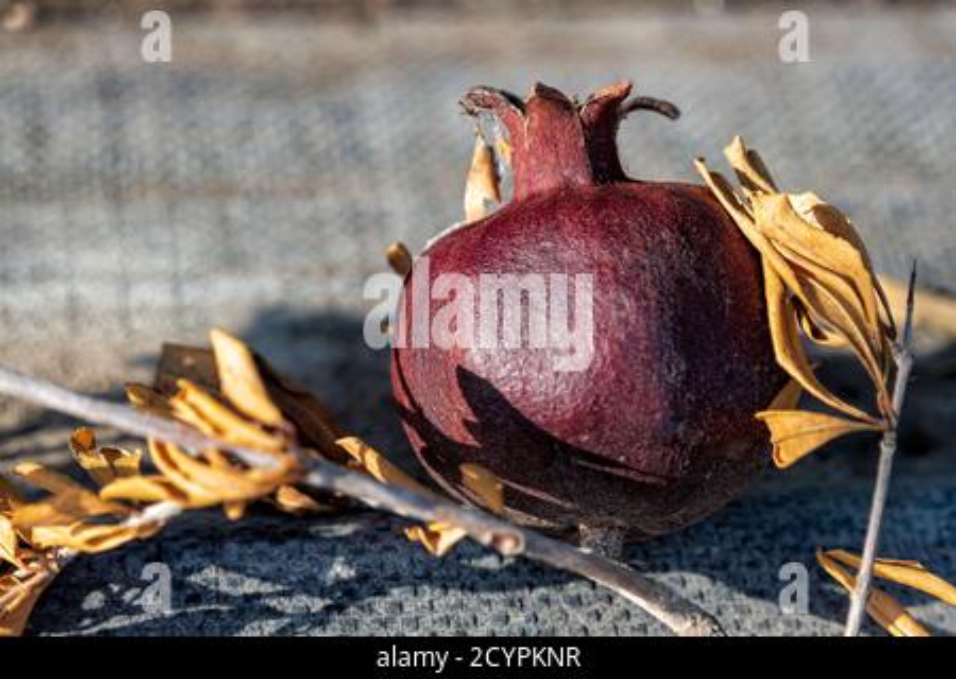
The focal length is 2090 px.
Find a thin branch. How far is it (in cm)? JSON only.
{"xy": [882, 469], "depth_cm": 35.6}
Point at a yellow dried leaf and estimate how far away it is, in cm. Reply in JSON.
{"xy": [795, 346], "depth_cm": 36.4}
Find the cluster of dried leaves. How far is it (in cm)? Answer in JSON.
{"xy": [812, 300], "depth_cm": 36.7}
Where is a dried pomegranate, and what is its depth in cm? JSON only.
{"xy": [638, 355], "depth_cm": 35.8}
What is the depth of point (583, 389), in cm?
35.8
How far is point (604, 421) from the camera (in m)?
0.36
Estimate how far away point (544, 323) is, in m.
0.36
